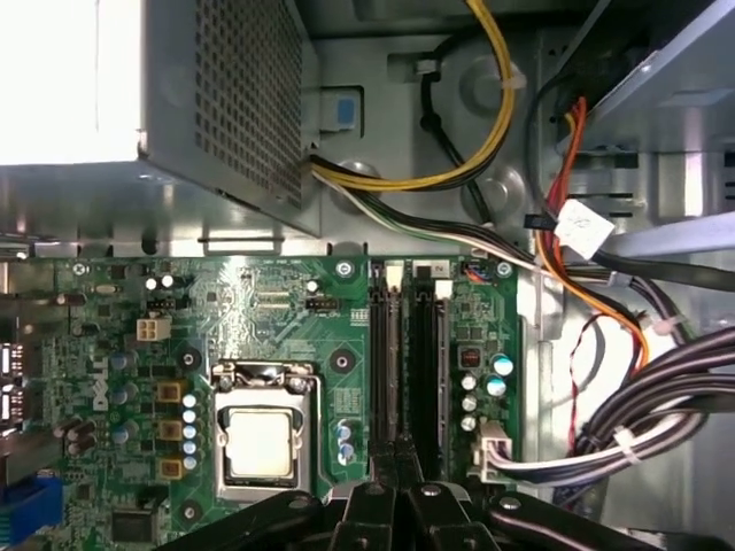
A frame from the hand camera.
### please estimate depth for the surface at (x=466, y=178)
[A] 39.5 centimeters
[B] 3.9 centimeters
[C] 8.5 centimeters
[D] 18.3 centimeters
[D] 18.3 centimeters

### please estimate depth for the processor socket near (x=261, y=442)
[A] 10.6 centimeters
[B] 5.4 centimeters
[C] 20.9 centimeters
[C] 20.9 centimeters

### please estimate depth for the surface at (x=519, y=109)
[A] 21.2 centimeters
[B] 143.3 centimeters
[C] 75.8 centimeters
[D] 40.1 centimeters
[A] 21.2 centimeters

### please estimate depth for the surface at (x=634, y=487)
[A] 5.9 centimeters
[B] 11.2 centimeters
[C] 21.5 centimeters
[C] 21.5 centimeters

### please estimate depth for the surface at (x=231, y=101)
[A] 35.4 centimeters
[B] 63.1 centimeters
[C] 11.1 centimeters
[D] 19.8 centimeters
[C] 11.1 centimeters

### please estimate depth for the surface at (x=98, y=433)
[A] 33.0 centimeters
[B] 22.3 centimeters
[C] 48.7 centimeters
[B] 22.3 centimeters

